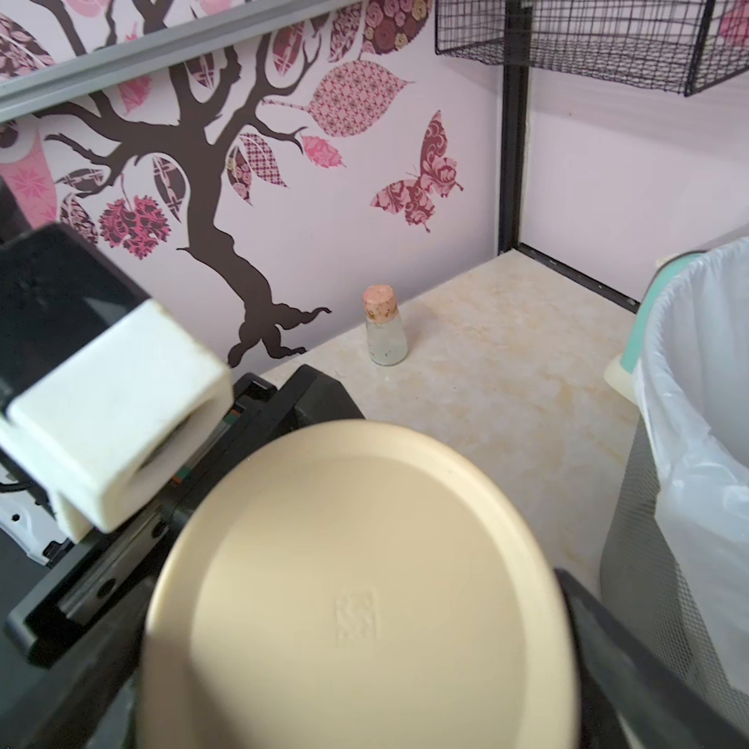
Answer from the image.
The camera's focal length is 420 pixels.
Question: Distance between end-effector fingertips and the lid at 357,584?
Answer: 21 millimeters

